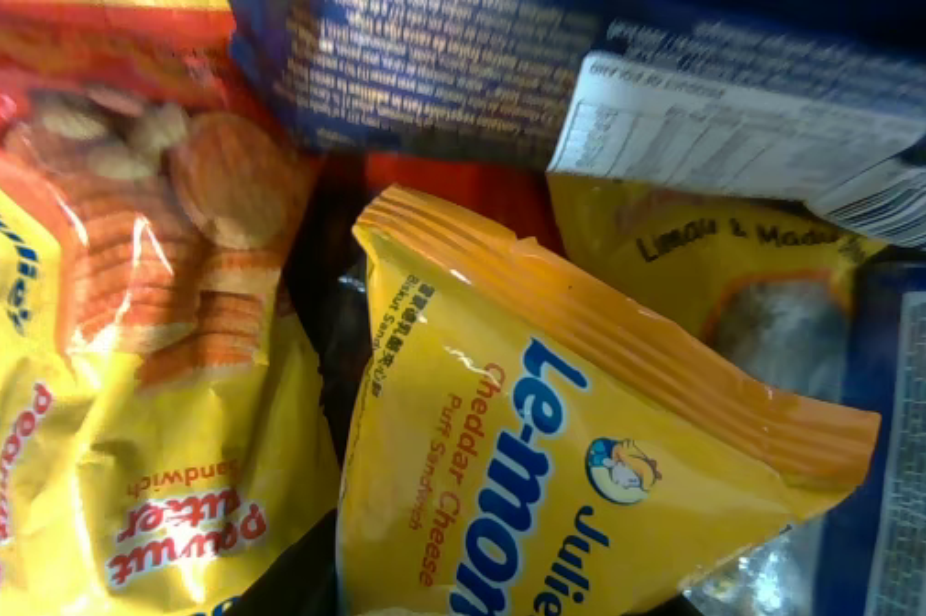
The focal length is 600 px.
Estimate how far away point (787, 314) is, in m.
0.100
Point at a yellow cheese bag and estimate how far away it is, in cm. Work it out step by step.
Pixel: (567, 479)
Edges: (353, 421), (873, 449)
Span in the image = sqrt((873 - 353)**2 + (449 - 421)**2) = 521 px
True span ~ 5.7 cm
Depth = focal length * true span / span in the image = 600 * 5.7 / 521 = 6.6 cm
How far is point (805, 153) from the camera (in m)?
0.075
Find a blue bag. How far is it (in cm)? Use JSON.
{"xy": [418, 74], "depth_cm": 7.3}
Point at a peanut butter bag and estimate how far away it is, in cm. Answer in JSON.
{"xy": [127, 367], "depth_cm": 7.5}
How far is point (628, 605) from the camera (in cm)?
6.2
